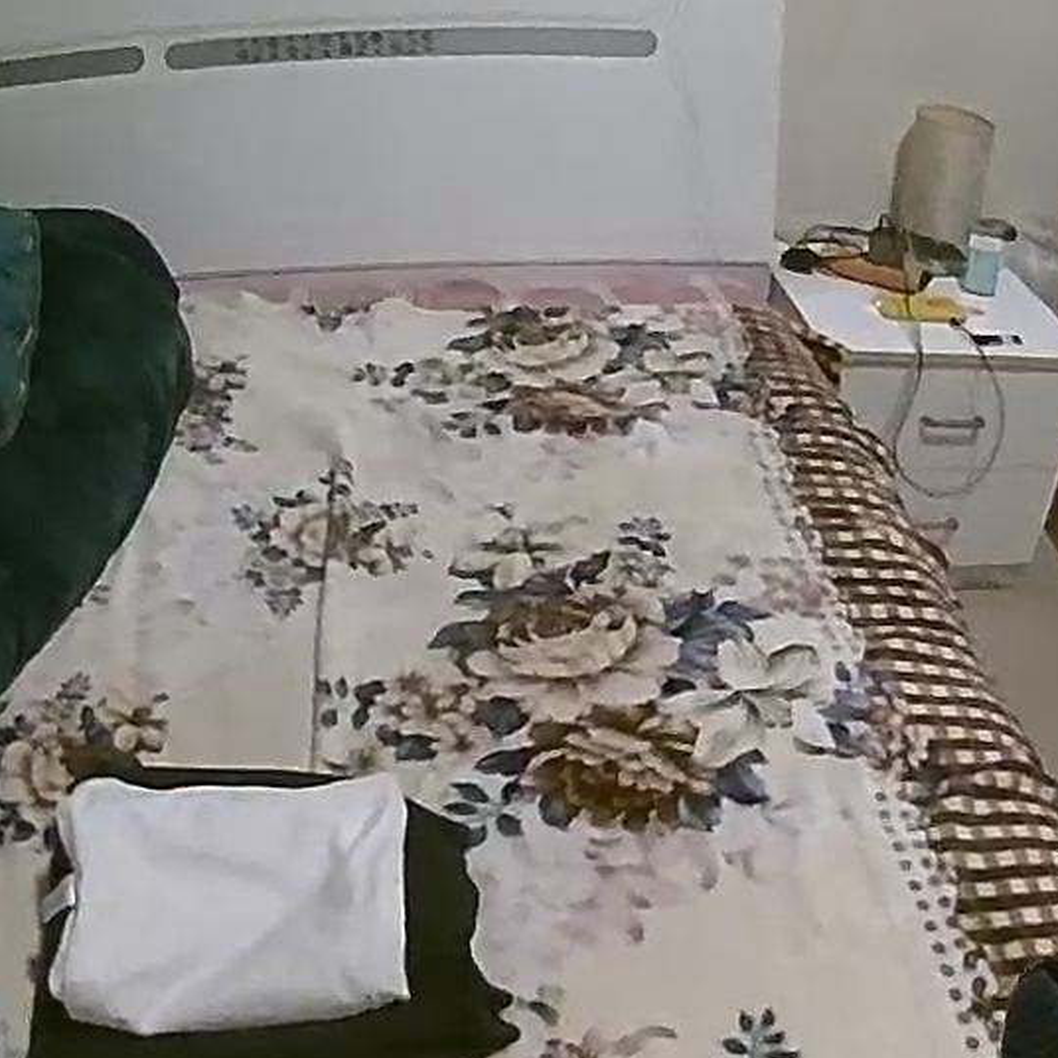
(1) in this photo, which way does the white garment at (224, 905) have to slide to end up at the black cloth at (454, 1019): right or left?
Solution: right
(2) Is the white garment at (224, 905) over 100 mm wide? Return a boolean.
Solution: true
